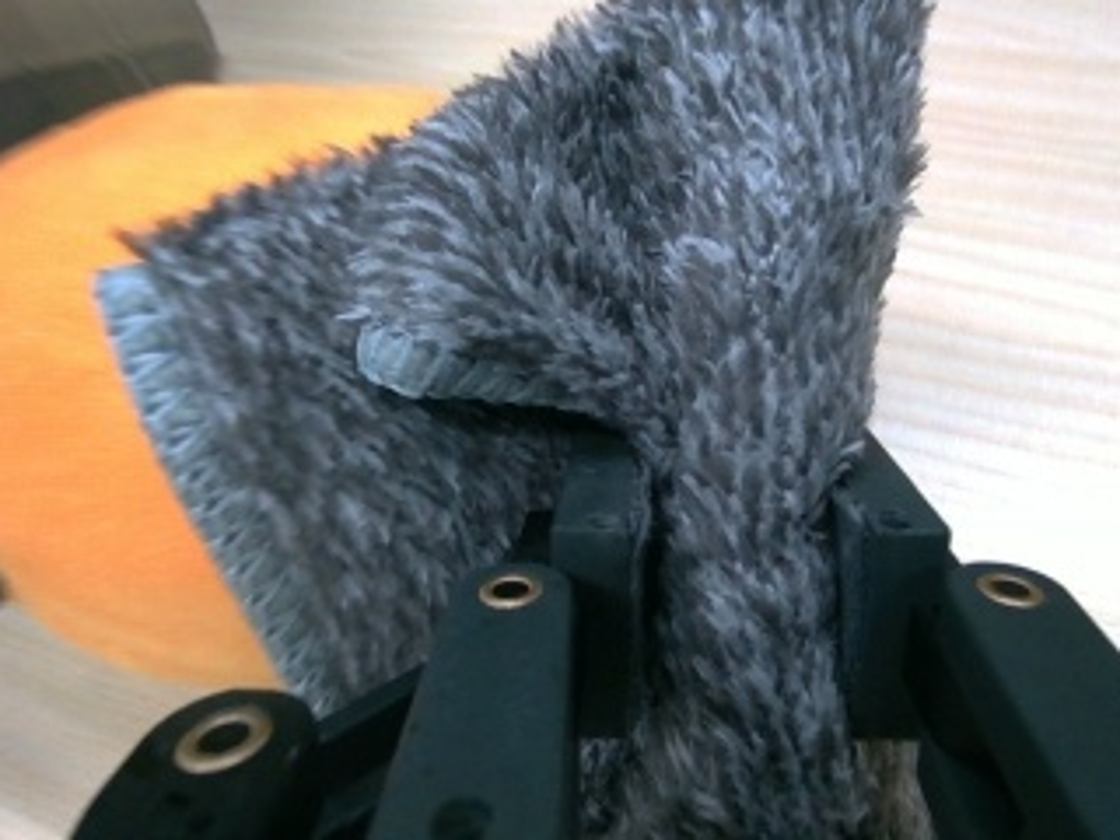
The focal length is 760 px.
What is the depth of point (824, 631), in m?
0.080
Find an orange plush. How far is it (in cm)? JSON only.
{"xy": [40, 488], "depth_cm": 11.5}
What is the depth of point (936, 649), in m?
0.071
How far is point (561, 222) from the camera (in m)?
0.090
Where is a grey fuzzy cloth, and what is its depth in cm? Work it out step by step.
Location: (603, 253)
Endpoints: (145, 418), (866, 418)
Span in the image = 866 - 145 = 721 px
Actual span ~ 8.1 cm
Distance from the camera = focal length * actual span / span in the image = 760 * 8.1 / 721 = 8.5 cm
